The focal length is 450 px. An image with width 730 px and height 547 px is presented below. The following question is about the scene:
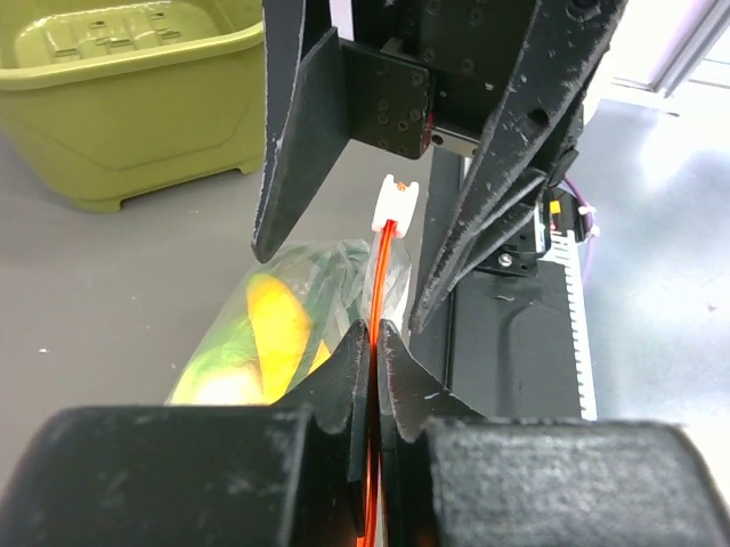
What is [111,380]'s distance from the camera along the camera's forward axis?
0.359 metres

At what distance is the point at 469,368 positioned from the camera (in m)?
0.396

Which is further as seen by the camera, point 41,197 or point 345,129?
point 41,197

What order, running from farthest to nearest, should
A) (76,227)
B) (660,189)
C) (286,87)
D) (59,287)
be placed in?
(660,189) → (76,227) → (59,287) → (286,87)

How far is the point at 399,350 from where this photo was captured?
0.382 ft

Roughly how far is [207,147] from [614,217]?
1.492ft

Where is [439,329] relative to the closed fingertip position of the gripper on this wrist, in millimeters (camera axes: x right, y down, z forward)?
(65, 34, 275)

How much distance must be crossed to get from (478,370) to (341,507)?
1.161ft

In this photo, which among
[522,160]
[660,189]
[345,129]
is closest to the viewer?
[522,160]

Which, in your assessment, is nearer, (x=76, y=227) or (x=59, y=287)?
(x=59, y=287)

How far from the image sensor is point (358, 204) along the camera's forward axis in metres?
0.491

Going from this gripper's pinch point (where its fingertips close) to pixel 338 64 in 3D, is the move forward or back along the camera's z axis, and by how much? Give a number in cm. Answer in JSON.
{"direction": "forward", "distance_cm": 2.7}

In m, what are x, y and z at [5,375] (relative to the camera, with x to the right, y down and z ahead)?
(-0.292, 0.081, 0.352)

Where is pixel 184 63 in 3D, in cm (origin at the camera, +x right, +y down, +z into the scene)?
(-14.5, -16.4, 34.3)

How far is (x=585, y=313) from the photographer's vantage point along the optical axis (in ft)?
1.439

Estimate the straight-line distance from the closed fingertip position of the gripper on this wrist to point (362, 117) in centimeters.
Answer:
10.3

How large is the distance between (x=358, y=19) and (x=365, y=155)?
363mm

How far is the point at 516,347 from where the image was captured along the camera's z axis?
41.0 cm

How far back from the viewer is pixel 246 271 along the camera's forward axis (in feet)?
1.397

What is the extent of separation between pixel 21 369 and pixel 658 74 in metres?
0.845

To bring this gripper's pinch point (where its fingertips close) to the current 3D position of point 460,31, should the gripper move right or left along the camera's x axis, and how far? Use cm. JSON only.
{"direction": "right", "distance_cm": 2.9}

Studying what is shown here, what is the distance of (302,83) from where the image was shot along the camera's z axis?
15.6 cm

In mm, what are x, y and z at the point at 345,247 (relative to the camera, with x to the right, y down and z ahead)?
(-25, -26, 442)

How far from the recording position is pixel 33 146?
36.0 centimetres

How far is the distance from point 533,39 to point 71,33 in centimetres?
66.5

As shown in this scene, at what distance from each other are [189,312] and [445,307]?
0.785 ft

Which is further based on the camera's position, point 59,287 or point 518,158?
point 59,287
